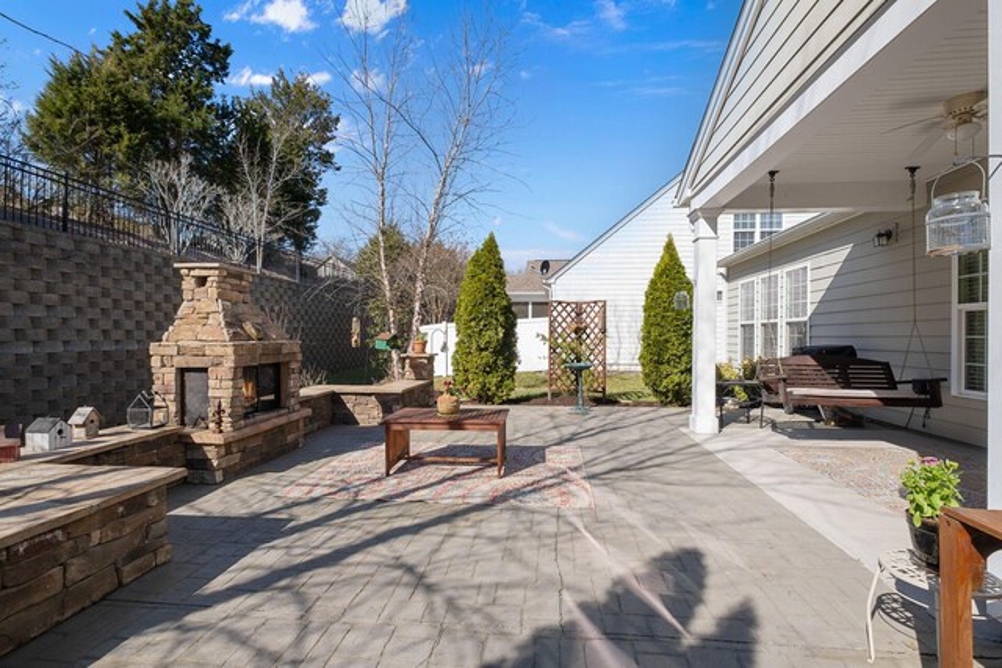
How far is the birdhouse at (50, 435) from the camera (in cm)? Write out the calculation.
Edge pixels: (24, 435), (71, 435)
Actual size ≈ 32.4 cm
Size in pixels = 71 − 24 = 47 px
Focal length ≈ 550 px
Depth = focal length × actual size ÷ size in pixels = 550 × 32.4 ÷ 47 = 379.1 cm
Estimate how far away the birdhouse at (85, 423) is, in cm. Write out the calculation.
Edge pixels: (83, 405), (83, 441)
Actual size ≈ 26.6 cm
Size in pixels = 441 − 405 = 36 px
Depth = focal length × actual size ÷ size in pixels = 550 × 26.6 ÷ 36 = 406.4 cm
